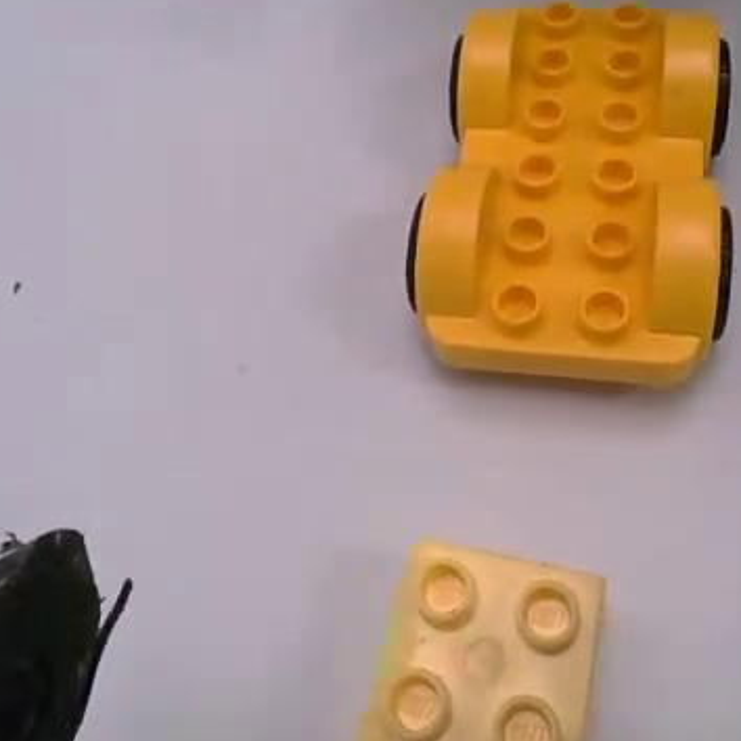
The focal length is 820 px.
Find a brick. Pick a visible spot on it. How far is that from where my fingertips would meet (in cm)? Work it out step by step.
Where the fingertips would meet: at (490, 580), depth ≈ 9.5 cm
Brick: at (484, 668), depth ≈ 12.2 cm
Ahead = object depth - fingertip depth = 12.2 - 9.5 = 2.7 cm
Right of the fingertips ≈ -0.1 cm
Down from the fingertips ≈ 2.3 cm
Distance = √(ahead² + right² + down²) = √(2.7² + (-0.1)² + 2.3²) = 3.5 cm
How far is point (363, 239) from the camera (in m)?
0.192
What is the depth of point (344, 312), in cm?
18.2
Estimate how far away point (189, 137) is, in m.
0.216
